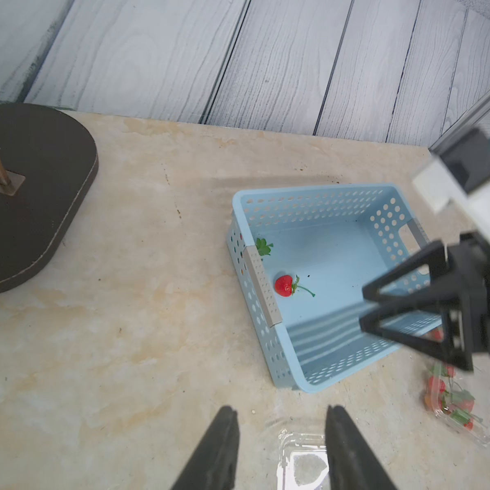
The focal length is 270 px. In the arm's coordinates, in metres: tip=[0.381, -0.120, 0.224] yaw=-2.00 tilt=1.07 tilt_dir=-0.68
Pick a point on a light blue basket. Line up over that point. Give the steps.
Light blue basket: pixel (331, 228)
Going straight down, the gripper lands at: (181, 423)
Error right in the picture ≈ 0.195 m
Error up in the picture ≈ 0.258 m
Picture right, in the arm's axes = (cos(yaw), sin(yaw)) = (cos(-2.00), sin(-2.00)) = (-0.416, -0.909)
Picture up, in the arm's axes = (-sin(yaw), cos(yaw)) = (0.909, -0.416)
Move = error right * picture right + error up * picture up = 0.195 * (-0.416, -0.909) + 0.258 * (0.909, -0.416) = (0.153, -0.285) m
New position = tip + move = (0.381, -0.120) + (0.153, -0.285) = (0.534, -0.405) m
Length of the move = sqrt(0.153^2 + (-0.285)^2) = 0.323 m
Already lined up (within 0.02 m)? 0.323 >= 0.02, so no
